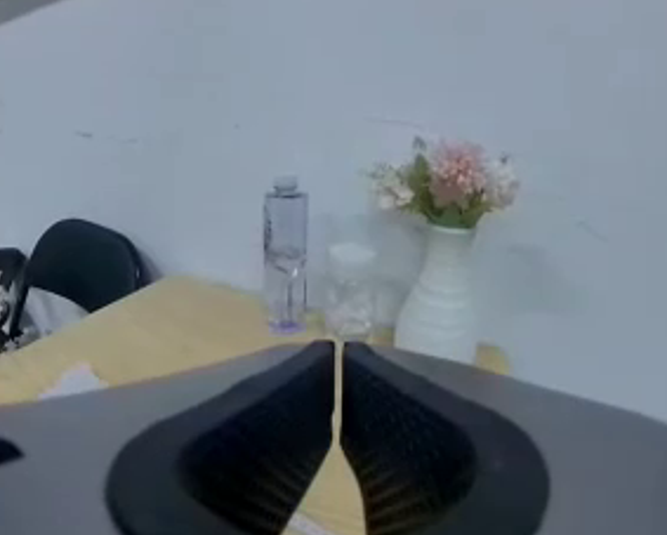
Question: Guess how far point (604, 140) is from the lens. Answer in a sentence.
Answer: The camera is 363 millimetres from point (604, 140).

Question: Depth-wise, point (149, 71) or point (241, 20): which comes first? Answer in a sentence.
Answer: That's point (241, 20).

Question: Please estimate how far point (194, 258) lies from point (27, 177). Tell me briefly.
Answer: approx 723 millimetres

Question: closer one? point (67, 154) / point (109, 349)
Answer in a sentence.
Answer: Point (109, 349) is closer to the camera.

